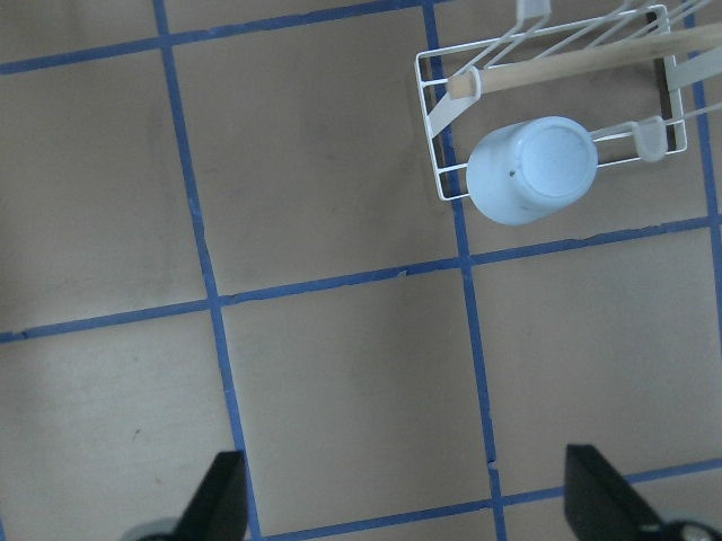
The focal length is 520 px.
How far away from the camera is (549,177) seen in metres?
0.33

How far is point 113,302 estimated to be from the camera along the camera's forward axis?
48.8 cm

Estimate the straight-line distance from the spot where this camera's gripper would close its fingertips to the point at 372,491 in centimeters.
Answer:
38.5

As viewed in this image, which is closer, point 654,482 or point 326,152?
point 326,152

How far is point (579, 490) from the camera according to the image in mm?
135

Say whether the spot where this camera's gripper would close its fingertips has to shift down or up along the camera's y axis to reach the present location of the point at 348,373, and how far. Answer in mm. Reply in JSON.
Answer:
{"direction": "down", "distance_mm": 41}

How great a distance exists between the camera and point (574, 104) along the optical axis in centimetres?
48.1

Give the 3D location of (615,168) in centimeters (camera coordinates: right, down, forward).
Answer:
(23.4, -9.5, 48.7)

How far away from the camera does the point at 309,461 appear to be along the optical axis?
0.51m

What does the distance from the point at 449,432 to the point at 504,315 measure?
0.12m

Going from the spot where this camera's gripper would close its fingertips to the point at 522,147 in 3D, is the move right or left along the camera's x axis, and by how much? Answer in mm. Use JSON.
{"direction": "right", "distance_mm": 87}

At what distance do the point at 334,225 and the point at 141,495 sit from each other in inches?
12.64

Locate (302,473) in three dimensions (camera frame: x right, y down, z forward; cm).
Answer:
(-5.8, 19.7, 50.8)

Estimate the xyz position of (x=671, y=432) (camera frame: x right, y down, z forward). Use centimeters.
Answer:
(30.2, 15.9, 51.2)

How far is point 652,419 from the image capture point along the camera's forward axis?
0.51 metres

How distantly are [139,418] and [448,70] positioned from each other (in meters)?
0.43

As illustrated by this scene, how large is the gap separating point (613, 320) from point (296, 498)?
350 mm

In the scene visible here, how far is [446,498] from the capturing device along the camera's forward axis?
0.51 meters

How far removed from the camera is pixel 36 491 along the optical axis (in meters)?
0.50

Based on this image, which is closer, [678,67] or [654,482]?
[678,67]

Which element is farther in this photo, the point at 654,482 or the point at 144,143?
the point at 654,482

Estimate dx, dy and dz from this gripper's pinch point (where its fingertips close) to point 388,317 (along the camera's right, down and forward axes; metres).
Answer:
(0.012, -0.013, 0.335)

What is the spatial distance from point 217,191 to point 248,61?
0.12m

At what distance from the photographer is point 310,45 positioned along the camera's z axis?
18.52 inches

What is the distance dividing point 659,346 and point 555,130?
0.29 metres
